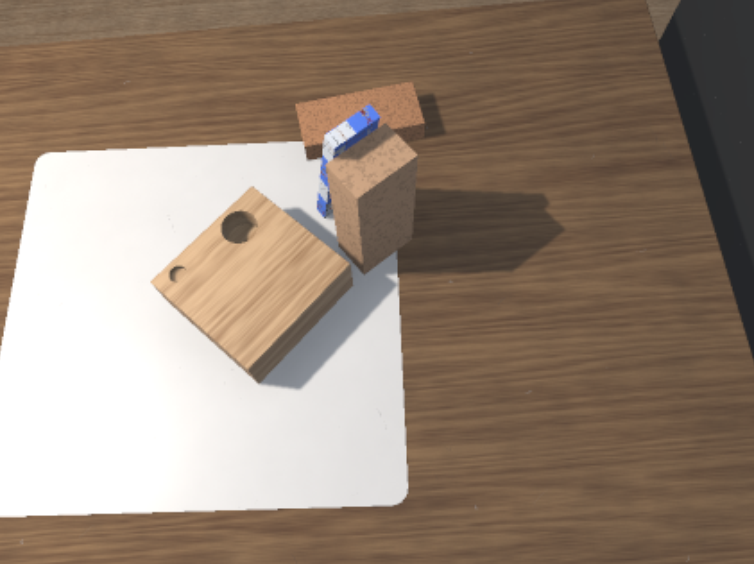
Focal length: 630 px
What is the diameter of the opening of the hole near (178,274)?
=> 0.017 m
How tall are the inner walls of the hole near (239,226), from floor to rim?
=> 0.026 m
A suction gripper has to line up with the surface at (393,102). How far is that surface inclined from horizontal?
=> 0°
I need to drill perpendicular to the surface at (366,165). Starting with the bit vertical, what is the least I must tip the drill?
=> 0°
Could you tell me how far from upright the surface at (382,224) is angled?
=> 0°
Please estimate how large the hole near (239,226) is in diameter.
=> 0.035 m
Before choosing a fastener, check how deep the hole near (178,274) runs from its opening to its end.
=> 0.006 m
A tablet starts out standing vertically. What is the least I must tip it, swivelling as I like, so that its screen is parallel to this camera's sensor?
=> 66°
